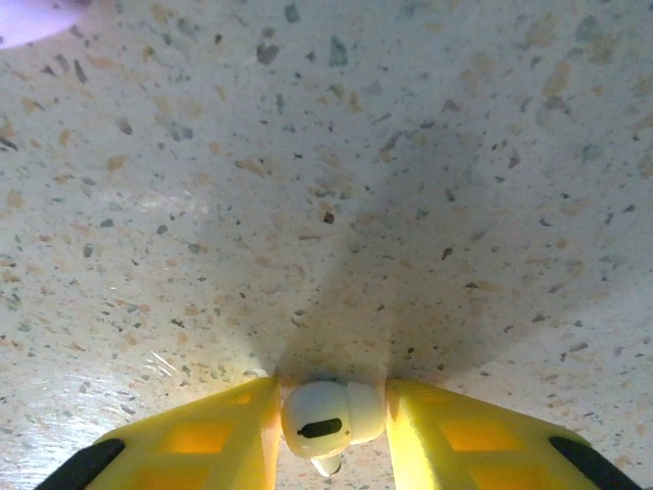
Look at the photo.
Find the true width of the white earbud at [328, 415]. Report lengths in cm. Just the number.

2.1

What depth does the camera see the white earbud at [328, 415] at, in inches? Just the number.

3.3

